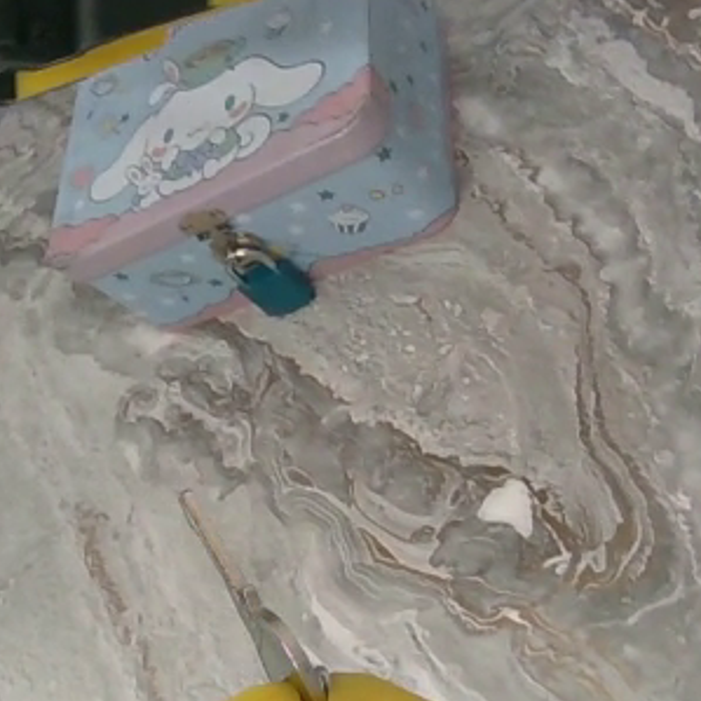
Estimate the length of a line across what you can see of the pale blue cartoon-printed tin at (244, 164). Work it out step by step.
Physical size ≈ 19.3 cm
Edges: (76, 276), (437, 36)
Apparent size = √((437 − 76)² + (276 − 36)²) = 433 px
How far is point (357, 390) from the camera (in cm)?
37.7
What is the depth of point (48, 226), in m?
0.587
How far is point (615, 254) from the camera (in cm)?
32.9
